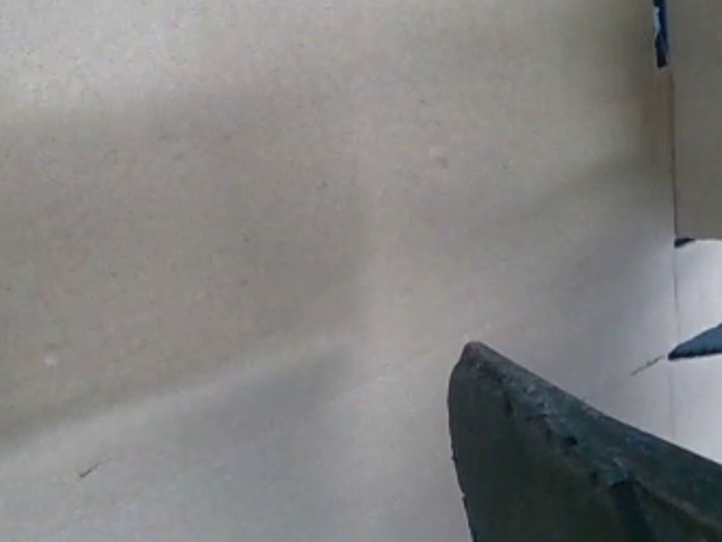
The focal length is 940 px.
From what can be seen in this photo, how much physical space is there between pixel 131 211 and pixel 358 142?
0.043 meters

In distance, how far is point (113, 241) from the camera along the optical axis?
149mm

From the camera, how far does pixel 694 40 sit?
0.640 feet

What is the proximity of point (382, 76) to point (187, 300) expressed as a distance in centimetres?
5.1

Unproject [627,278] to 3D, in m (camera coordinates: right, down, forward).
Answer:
(0.057, 0.002, 0.216)

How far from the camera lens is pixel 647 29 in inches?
7.59

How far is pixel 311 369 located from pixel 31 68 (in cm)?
7.8

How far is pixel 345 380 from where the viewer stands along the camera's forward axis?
186mm

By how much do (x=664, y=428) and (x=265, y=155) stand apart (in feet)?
0.447

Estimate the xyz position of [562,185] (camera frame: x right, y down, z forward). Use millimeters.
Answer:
(39, -17, 196)

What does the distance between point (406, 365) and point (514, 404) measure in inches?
2.84

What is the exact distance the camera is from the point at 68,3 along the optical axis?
132 mm

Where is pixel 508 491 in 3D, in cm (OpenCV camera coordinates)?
(1.8, 2.8, 12.3)

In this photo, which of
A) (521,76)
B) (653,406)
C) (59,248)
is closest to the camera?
(59,248)

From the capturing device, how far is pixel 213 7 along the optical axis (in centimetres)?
14.4

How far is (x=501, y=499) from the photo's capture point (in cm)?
12.6

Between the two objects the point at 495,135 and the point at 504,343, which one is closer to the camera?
the point at 495,135

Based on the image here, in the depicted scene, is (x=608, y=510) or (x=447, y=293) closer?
(x=608, y=510)

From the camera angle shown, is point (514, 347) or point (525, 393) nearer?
point (525, 393)

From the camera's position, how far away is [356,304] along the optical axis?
180mm

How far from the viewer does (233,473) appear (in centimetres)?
18.0

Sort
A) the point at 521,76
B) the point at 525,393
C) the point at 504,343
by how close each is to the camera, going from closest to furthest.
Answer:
1. the point at 525,393
2. the point at 521,76
3. the point at 504,343

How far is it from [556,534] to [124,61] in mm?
89
